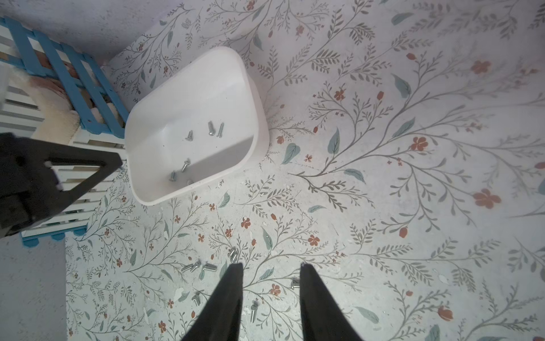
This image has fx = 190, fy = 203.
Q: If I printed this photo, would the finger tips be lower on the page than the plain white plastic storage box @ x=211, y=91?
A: yes
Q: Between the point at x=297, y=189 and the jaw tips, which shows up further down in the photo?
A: the jaw tips
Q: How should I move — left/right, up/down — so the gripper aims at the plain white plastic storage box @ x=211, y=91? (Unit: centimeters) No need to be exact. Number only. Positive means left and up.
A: [10, 5]
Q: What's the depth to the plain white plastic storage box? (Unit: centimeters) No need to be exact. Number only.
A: 33
